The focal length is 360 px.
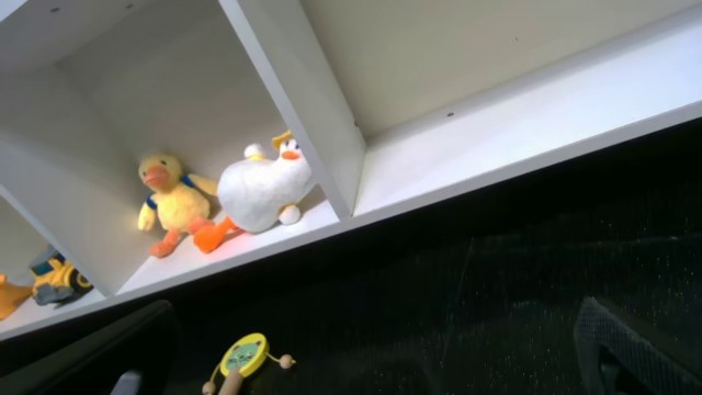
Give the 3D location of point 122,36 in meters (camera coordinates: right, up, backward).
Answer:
(-0.273, 0.198, -0.429)

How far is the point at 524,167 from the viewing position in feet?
0.92

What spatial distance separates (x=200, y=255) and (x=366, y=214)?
20.7 cm

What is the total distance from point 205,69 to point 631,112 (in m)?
0.43

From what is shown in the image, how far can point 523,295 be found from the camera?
0.925ft

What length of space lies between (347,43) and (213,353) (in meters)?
0.39

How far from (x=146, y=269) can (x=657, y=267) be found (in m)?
0.51

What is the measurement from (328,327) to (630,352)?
301 millimetres

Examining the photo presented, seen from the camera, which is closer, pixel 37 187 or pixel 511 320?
pixel 511 320

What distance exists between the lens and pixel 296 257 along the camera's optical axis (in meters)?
0.49

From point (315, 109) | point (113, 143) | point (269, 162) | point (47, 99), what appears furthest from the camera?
point (113, 143)

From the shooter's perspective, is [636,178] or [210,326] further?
[210,326]

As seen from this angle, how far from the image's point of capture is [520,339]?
0.25 meters

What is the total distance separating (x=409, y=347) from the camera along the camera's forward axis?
288 millimetres

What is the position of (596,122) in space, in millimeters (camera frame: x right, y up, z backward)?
(192, 61, -277)

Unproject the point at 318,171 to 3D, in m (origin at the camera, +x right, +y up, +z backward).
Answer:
(-0.026, 0.025, -0.307)

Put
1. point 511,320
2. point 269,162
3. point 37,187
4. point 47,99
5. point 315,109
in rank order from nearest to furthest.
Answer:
point 511,320
point 315,109
point 269,162
point 37,187
point 47,99

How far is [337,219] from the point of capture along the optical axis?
0.33 m

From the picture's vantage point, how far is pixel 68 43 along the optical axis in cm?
40.4

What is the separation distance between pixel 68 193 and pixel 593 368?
0.51 metres

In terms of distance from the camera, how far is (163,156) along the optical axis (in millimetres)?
471

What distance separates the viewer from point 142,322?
0.265ft
